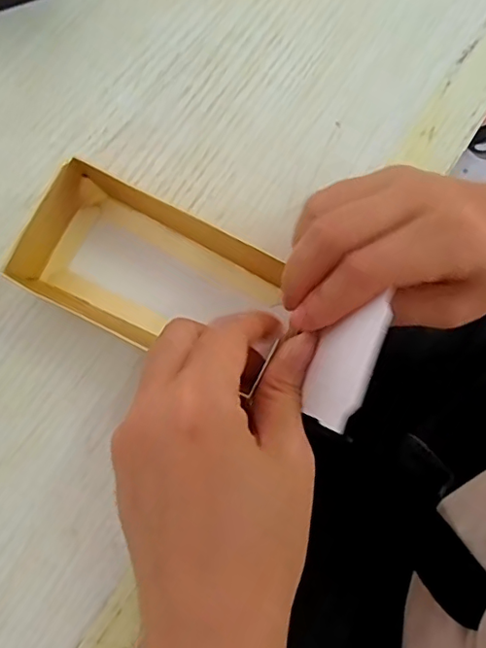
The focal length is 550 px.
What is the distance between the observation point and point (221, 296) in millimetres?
249

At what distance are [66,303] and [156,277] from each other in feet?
0.135

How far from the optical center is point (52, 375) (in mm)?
248

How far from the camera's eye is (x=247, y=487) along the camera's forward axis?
0.177 m

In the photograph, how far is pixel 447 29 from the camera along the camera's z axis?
274mm

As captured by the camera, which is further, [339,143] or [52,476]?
[339,143]

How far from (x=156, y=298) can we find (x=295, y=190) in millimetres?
83

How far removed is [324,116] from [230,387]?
156 millimetres

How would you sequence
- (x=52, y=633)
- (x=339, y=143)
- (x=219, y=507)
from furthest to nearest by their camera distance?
(x=339, y=143)
(x=52, y=633)
(x=219, y=507)

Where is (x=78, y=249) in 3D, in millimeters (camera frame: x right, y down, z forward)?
(-77, -36, 255)

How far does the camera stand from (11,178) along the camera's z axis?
267mm

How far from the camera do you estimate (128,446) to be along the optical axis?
0.191 meters

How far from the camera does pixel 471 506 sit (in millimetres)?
341

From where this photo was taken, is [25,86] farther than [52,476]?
Yes

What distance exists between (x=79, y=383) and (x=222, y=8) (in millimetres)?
205

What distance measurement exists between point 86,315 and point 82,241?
0.035 m

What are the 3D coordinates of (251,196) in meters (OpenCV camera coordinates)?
(0.004, -0.061, 0.257)

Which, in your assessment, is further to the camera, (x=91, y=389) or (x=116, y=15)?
(x=116, y=15)

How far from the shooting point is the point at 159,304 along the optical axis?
249mm

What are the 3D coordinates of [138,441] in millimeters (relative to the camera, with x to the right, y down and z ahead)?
(-34, 38, 187)

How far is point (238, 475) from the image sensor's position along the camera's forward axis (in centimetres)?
17.5

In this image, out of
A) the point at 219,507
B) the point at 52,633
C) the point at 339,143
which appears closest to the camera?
the point at 219,507

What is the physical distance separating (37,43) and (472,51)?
0.227 meters
